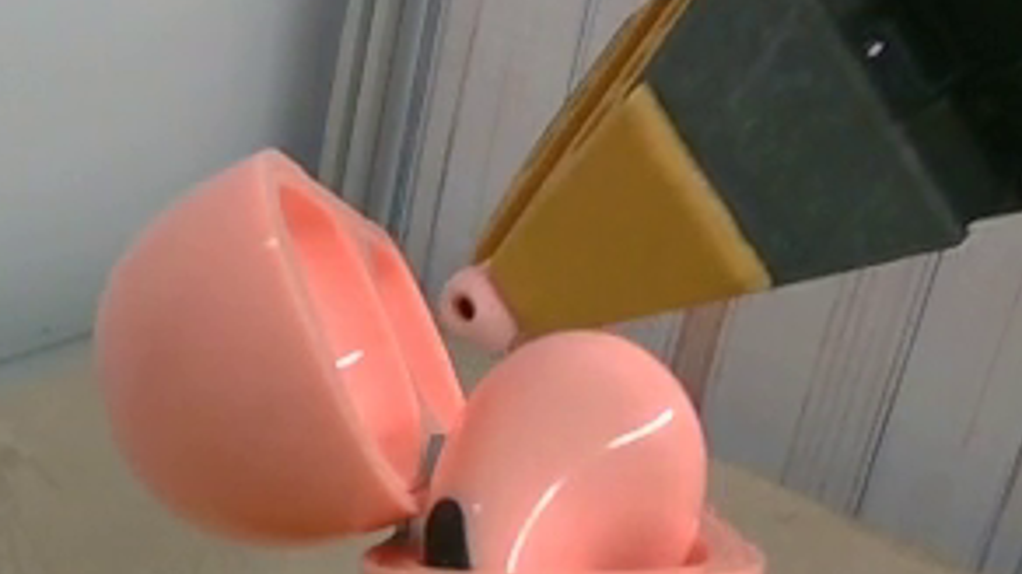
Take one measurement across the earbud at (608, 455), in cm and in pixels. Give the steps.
True size ~ 1.4 cm
Opposite edges: (439, 455), (705, 455)
Apparent size = 705 - 439 = 266 px
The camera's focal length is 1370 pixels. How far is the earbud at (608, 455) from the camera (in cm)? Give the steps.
Distance = focal length * true size / apparent size = 1370 * 1.4 / 266 = 7.2 cm
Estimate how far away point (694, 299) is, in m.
0.20
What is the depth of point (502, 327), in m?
0.22
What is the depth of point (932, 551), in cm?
77.0
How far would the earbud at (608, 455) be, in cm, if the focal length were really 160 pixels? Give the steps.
Distance = focal length * true size / apparent size = 160 * 1.4 / 266 = 0.8 cm
